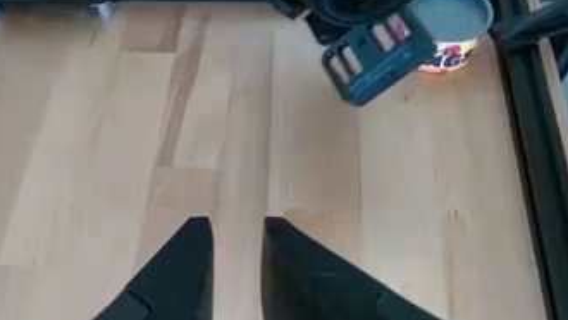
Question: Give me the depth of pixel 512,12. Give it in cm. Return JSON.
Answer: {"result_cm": 44.0}

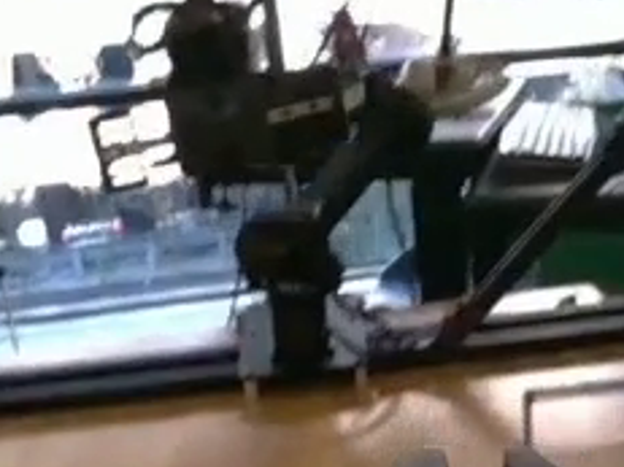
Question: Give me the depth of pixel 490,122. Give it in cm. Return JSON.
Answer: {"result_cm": 135.9}

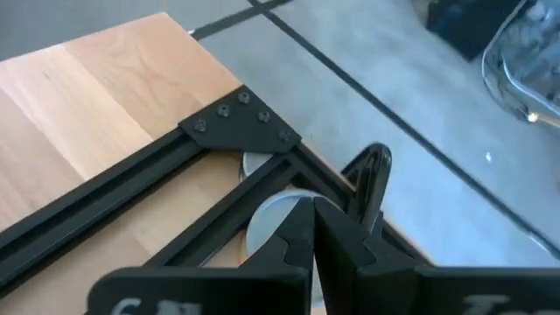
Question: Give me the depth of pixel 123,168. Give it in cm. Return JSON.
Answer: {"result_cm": 16.0}

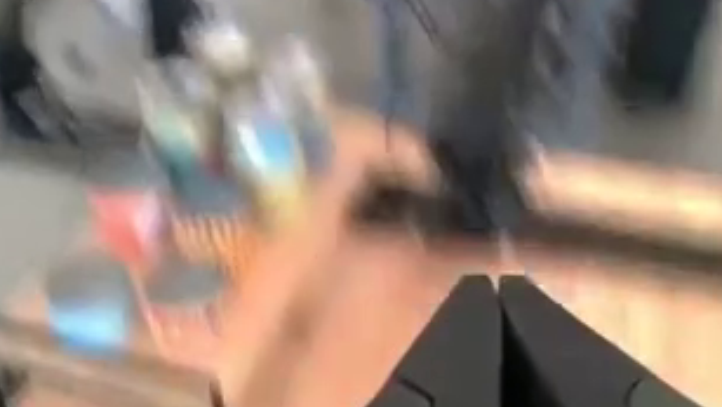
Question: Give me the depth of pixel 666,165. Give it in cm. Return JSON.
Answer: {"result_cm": 255.8}

